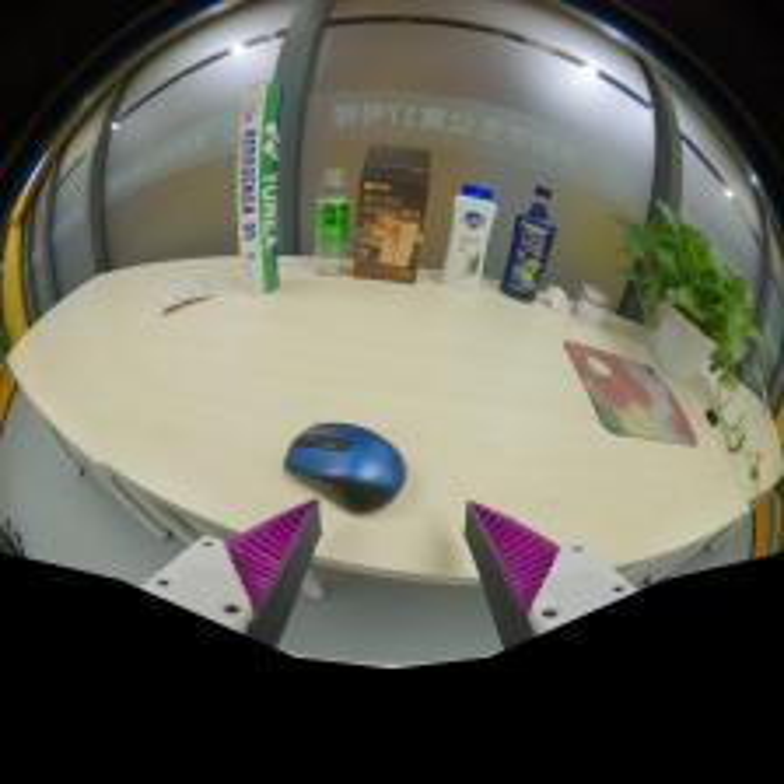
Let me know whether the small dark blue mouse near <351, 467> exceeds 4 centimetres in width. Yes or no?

yes

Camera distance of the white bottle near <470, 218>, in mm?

It's about 456 millimetres away.

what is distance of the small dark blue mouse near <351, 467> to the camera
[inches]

7.9 inches from the camera.

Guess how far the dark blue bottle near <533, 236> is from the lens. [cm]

Its depth is about 46.0 centimetres.

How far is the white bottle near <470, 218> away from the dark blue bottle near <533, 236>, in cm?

Best guess: 12.2 centimetres.

